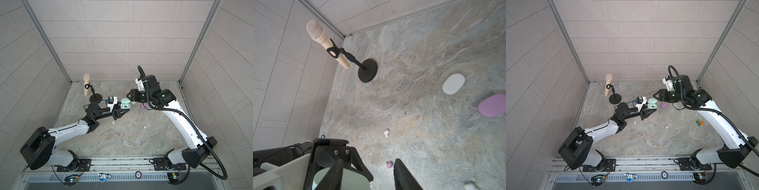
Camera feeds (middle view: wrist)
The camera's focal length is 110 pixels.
the closed white case at pixel (x=453, y=86) depth estimate (cm): 31.0
lateral correction for the closed white case at pixel (x=453, y=86): right
